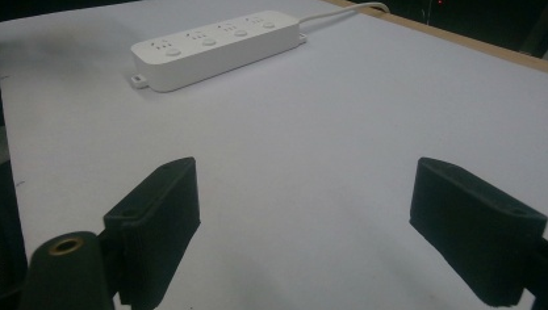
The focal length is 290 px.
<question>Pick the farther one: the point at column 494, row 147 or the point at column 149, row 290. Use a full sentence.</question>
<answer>Between the point at column 494, row 147 and the point at column 149, row 290, the more distant from the lens is the point at column 494, row 147.</answer>
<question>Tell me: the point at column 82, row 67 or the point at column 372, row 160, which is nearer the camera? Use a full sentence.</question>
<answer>Weighing the point at column 82, row 67 against the point at column 372, row 160 for camera distance, the nearer is the point at column 372, row 160.</answer>
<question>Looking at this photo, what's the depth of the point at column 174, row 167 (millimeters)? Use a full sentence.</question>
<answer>The camera depth at the point at column 174, row 167 is 87 mm.</answer>
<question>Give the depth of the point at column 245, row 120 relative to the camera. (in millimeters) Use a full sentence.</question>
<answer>The depth of the point at column 245, row 120 is 261 mm.</answer>
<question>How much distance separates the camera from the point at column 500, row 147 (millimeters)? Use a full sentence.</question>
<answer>Measured from the camera, the point at column 500, row 147 is 236 mm away.</answer>
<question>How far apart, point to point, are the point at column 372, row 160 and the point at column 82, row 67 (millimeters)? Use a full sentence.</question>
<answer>Between the point at column 372, row 160 and the point at column 82, row 67, the distance is 340 mm.</answer>
